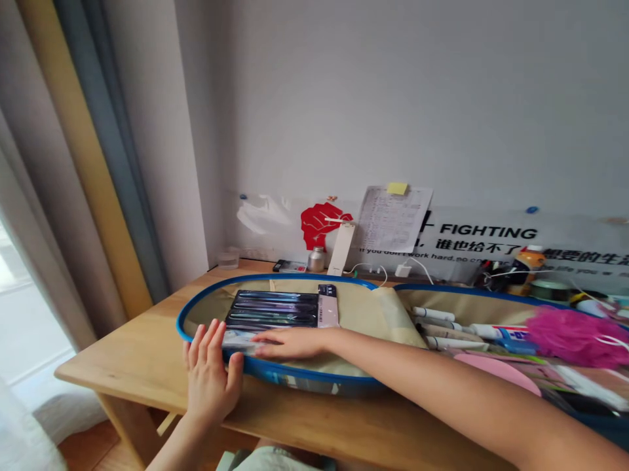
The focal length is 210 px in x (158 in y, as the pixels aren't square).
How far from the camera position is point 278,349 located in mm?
301

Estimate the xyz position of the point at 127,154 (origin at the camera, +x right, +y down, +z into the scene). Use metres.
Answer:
(-0.526, -0.303, 0.544)

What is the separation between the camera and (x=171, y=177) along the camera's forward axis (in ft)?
1.991

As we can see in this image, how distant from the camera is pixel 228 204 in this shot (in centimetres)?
83.8

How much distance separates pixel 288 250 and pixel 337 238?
0.276 meters

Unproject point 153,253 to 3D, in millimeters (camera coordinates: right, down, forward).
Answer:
(-572, 87, 684)

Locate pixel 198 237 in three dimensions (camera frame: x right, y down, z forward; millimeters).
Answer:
(-410, 9, 691)

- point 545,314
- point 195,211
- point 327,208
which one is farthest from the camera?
point 327,208

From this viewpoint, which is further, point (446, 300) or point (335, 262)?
point (335, 262)

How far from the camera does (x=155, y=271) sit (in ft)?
2.313

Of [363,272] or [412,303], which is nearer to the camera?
[412,303]

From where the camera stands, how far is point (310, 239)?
833 mm

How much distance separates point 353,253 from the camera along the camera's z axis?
2.783 feet

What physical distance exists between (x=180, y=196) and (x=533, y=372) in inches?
37.28

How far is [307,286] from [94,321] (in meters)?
0.663

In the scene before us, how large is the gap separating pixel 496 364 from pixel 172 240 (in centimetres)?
90.3

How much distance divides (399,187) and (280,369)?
0.701m

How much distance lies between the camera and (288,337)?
336mm

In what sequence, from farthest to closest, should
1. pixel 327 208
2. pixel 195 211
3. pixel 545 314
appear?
pixel 327 208
pixel 195 211
pixel 545 314

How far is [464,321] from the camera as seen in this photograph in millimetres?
548

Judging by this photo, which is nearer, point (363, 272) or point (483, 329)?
point (483, 329)

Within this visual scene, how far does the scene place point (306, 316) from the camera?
1.477 feet

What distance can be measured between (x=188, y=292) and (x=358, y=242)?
624mm
